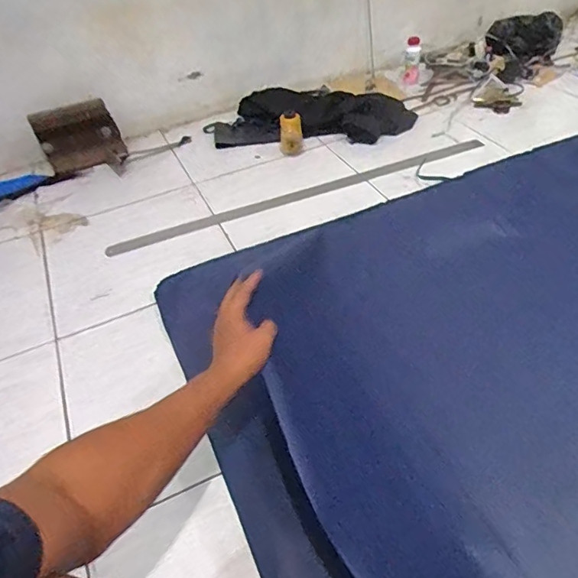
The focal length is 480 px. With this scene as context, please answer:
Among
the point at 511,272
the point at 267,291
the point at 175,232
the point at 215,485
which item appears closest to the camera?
the point at 267,291

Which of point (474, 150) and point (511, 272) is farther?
point (474, 150)

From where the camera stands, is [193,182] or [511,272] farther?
[193,182]

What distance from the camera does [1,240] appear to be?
111.8cm

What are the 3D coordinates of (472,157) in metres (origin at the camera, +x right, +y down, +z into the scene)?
(0.493, -0.351, 1.286)

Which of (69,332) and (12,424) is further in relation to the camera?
(69,332)

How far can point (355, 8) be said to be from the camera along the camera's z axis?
158.7cm

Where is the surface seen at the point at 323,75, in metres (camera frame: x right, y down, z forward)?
(0.119, -0.748, 1.680)

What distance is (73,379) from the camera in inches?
32.98

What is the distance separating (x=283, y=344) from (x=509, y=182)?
0.76 metres

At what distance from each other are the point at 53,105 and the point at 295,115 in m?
0.65

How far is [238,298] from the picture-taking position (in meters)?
0.62

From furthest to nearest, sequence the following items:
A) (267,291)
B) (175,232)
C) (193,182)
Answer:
(193,182) → (175,232) → (267,291)

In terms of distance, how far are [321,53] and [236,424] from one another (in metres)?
1.37

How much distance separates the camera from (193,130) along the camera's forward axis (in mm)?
1502

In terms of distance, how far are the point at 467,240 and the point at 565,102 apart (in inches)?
33.20

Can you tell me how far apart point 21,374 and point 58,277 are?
0.24 meters

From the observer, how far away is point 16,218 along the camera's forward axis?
1.15 metres

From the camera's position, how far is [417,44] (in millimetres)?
1576

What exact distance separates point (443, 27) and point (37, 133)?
4.776ft

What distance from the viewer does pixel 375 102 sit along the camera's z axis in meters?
1.50

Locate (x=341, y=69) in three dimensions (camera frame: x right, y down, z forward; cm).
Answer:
(18.5, -77.8, 169.9)

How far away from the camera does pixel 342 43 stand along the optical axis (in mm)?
1636
